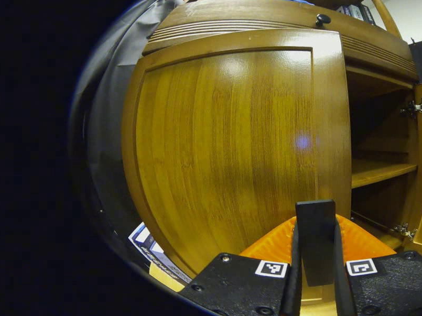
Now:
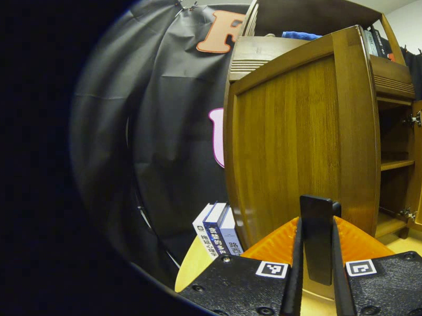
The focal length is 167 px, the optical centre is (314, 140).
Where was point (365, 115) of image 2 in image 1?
moved
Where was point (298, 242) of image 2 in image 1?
on the gripper
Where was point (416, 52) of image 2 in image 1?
[409, 41]
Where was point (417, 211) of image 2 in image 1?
[417, 229]
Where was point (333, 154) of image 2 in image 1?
moved
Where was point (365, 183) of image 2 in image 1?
moved
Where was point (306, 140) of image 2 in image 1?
moved
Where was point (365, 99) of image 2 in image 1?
moved
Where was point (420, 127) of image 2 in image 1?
out of view
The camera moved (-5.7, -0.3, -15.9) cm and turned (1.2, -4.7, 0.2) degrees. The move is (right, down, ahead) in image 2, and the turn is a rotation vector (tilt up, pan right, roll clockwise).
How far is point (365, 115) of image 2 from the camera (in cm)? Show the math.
Same point in image 1: it moved, so can't triangulate
Depth ≈ 13.8 cm
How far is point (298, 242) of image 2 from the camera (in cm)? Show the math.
Same point in image 1: it moves with the camera, so can't triangulate
Depth ≈ 9.2 cm
